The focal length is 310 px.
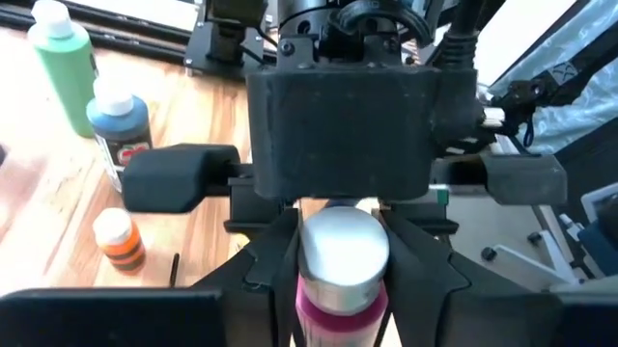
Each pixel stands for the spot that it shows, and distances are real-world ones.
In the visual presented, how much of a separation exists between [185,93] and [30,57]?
0.21 metres

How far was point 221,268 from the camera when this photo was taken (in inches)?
2.67

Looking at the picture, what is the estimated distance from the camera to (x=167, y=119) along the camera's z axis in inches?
18.21

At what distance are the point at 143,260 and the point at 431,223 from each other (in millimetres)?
323

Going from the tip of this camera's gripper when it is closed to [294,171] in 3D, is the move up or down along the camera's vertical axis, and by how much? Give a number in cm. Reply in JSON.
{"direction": "up", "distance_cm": 2.0}

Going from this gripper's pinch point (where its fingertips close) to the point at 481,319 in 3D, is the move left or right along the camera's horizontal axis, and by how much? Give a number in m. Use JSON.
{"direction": "right", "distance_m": 0.018}

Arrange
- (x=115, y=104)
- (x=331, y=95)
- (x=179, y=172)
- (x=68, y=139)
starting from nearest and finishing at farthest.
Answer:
1. (x=331, y=95)
2. (x=179, y=172)
3. (x=115, y=104)
4. (x=68, y=139)

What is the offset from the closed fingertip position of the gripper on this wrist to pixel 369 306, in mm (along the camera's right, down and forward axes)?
(8, 22, -12)

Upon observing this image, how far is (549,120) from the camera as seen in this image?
194.9 cm

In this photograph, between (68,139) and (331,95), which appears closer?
(331,95)

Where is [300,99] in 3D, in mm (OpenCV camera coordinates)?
(-2, -18, 75)

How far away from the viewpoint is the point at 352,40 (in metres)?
0.12

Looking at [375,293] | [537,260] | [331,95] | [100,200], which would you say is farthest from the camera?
[537,260]

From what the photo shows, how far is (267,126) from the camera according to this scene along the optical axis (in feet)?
0.26

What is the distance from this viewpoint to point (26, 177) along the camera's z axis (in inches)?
14.09

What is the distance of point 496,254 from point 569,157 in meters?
0.78

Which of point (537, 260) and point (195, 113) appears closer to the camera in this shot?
point (195, 113)

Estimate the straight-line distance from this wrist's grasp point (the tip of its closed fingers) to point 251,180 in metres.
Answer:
0.05

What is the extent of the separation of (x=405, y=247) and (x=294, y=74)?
5.1 centimetres

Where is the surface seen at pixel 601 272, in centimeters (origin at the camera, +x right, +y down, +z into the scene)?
(106.5, 35.4, 113.7)

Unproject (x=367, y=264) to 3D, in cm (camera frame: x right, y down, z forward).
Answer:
(1.6, 2.5, 8.6)

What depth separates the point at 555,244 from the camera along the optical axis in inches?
64.91

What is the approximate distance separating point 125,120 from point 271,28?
450 mm

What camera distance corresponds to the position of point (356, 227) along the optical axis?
9.3cm

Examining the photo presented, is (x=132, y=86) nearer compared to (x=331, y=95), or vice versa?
(x=331, y=95)

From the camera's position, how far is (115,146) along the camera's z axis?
11.56 inches

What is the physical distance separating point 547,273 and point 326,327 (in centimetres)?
189.3
